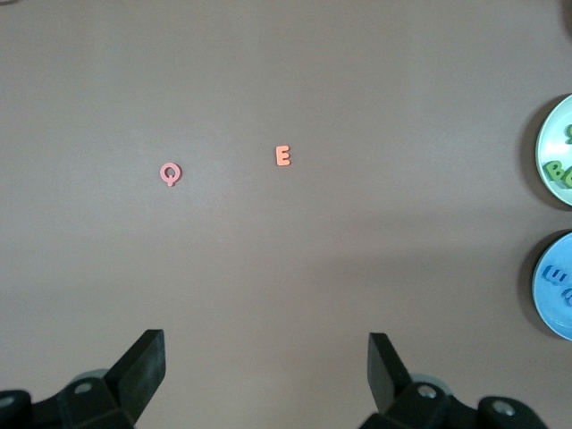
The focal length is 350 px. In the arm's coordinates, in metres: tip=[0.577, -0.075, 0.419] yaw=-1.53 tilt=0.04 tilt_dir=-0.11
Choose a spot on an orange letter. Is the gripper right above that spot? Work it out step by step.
Orange letter: at (282, 155)
Where the gripper would land: (281, 244)
Offset right in the image ≈ 0.005 m
Offset up in the image ≈ 0.148 m
Image right, in the arm's axes = (cos(yaw), sin(yaw)) = (cos(-1.53), sin(-1.53)) = (0.041, -0.999)
Image up, in the arm's axes = (-sin(yaw), cos(yaw)) = (0.999, 0.041)
Move = offset right × image right + offset up × image up = 0.005 × (0.041, -0.999) + 0.148 × (0.999, 0.041) = (0.148, 0.001) m
New position = tip + move = (0.577, -0.075) + (0.148, 0.001) = (0.725, -0.074) m
Distance to move = √(0.148² + 0.001²) = 0.148 m
Lined up (within 0.02 m)? 0.148 ≥ 0.02, so no
